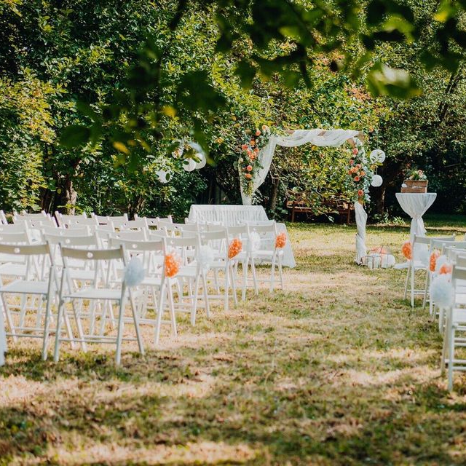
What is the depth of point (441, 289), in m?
4.773
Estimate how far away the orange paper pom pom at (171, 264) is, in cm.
574.2
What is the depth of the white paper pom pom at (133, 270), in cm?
500.0
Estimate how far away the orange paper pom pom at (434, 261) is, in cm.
663.3
